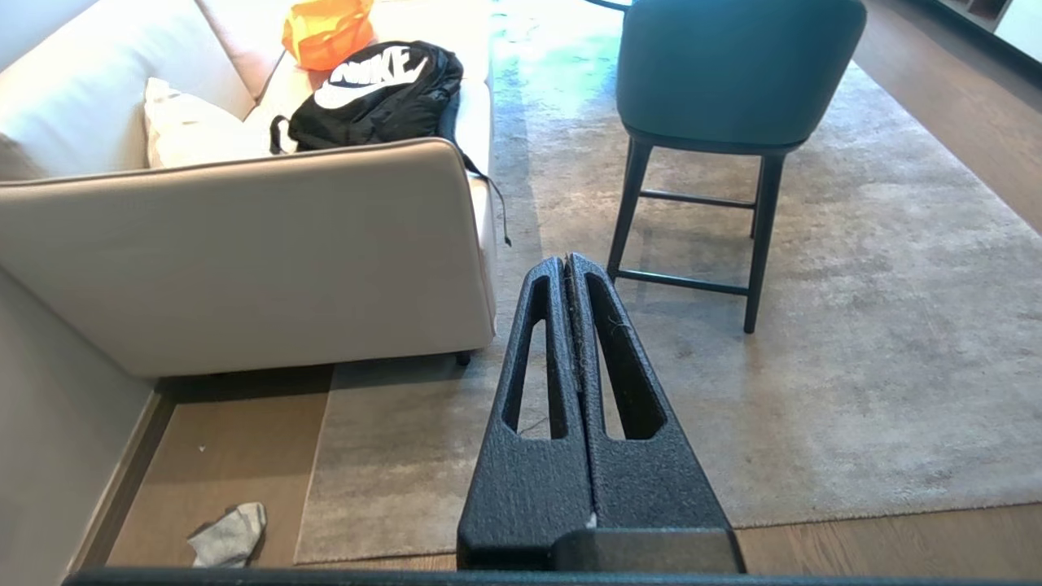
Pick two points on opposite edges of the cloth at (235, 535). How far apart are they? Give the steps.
Physical size ≈ 13.8 cm
Opposite edges: (192, 535), (264, 535)
Size in pixels = 264 - 192 = 72 px
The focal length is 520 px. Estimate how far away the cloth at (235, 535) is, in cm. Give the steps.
Distance from the camera = focal length · physical size / size in pixels = 520 · 13.8 / 72 = 99.7 cm
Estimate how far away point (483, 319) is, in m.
1.110
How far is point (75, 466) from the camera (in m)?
1.043
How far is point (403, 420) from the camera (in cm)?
123.2
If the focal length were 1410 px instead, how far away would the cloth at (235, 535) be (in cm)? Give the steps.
Distance from the camera = focal length · physical size / size in pixels = 1410 · 13.8 / 72 = 270.2 cm
